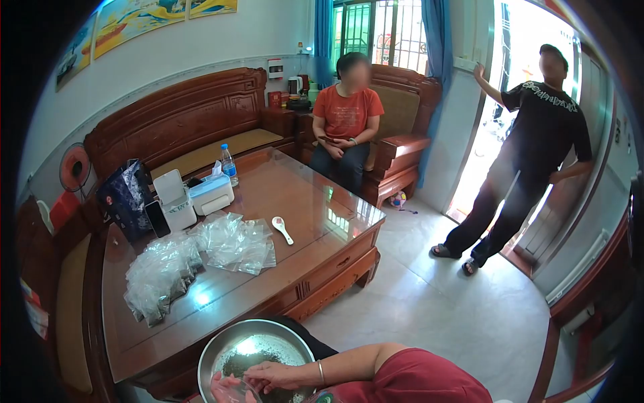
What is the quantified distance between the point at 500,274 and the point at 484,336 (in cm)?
67.4

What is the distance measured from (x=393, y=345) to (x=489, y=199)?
1.215m

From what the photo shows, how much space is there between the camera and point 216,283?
56.4cm

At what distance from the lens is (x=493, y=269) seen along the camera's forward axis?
1314 mm

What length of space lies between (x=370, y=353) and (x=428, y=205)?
1.813 m

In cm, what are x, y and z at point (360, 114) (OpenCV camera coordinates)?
(20.3, -75.2, 128.8)

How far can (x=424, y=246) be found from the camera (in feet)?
4.812

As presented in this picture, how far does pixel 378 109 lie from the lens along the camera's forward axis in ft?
4.194

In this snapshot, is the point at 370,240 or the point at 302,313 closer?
the point at 302,313

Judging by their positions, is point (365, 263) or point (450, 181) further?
point (450, 181)

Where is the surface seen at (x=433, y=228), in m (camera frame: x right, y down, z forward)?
(0.875, 0.058, 1.605)

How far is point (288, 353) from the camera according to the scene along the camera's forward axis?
0.464 meters

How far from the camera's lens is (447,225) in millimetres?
1637

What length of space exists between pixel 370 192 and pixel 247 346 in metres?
1.186

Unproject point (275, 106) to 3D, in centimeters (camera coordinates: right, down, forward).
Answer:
(-68.2, -141.9, 218.0)

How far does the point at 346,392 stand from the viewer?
0.239 m

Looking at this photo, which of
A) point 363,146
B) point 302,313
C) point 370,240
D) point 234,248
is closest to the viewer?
point 234,248

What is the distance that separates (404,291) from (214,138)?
2177mm

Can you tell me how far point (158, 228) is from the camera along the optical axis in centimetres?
92.2

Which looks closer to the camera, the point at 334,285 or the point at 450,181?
the point at 334,285

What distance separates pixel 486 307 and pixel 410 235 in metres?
0.834

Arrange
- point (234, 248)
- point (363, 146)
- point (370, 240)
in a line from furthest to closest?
1. point (363, 146)
2. point (370, 240)
3. point (234, 248)

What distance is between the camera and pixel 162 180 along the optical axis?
2.168 feet
